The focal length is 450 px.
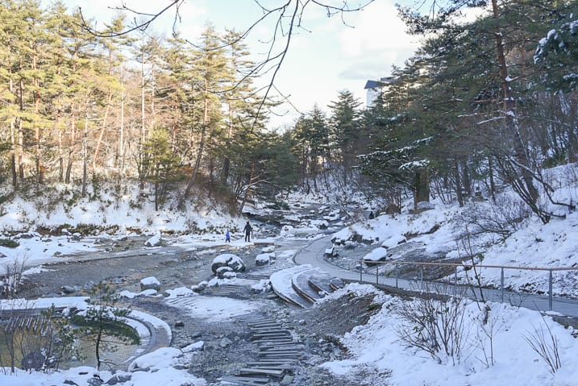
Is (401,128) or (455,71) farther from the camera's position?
(401,128)

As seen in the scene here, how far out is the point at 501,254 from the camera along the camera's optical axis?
13898 mm

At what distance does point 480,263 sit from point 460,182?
14962 millimetres

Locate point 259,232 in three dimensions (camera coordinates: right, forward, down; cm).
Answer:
(-265, 3976, 351)

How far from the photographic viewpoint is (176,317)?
14.5 metres

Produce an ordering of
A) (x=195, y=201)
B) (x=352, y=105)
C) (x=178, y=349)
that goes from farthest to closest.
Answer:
(x=352, y=105)
(x=195, y=201)
(x=178, y=349)

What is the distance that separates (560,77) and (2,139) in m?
36.2

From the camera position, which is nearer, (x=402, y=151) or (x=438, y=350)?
(x=438, y=350)

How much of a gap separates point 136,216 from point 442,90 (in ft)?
81.2

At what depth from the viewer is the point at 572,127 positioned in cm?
1863

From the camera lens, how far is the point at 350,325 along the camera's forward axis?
11.2 m

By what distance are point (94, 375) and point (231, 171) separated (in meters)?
38.2

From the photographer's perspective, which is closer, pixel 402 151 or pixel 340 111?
pixel 402 151

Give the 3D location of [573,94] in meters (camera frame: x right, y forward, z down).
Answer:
(10.53, 17.83, -3.67)

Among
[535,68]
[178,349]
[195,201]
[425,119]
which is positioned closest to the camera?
[178,349]

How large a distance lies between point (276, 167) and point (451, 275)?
1243 inches

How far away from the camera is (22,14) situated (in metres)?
31.2

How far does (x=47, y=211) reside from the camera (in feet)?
105

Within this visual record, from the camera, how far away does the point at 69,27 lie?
31601 millimetres

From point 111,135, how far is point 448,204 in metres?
33.4

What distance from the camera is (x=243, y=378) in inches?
321

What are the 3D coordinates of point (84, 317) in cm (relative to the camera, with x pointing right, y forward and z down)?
(-653, 1369, 398)

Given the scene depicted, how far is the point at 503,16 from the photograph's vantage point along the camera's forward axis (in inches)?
624
